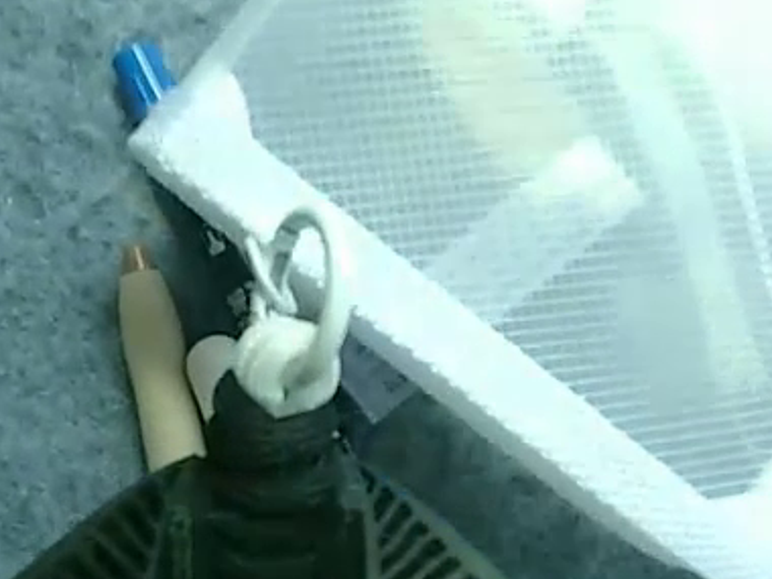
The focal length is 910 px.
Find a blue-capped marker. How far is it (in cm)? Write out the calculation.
Position in the image: (145, 80)
Opposite edges: (117, 89), (168, 68)
Apparent span = √((168 - 117)² + (89 - 68)²) = 55 px
Actual span ≈ 1.0 cm
Distance from the camera = focal length · actual span / apparent span = 910 · 1.0 / 55 = 16.5 cm
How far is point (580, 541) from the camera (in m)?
0.165
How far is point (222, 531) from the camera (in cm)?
11.2
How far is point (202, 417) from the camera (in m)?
0.163
